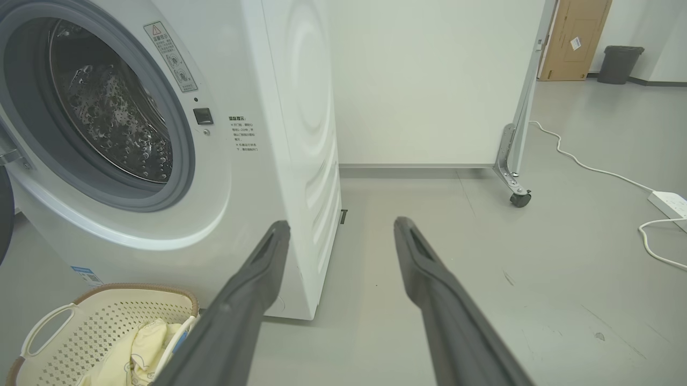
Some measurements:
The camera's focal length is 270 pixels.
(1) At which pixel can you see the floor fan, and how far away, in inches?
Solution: This photo doesn't show any floor fan.
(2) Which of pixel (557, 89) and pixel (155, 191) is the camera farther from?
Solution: pixel (557, 89)
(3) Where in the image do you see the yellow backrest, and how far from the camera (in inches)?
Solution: I can't find the yellow backrest in this picture.
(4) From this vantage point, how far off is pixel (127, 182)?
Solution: 18.7 inches
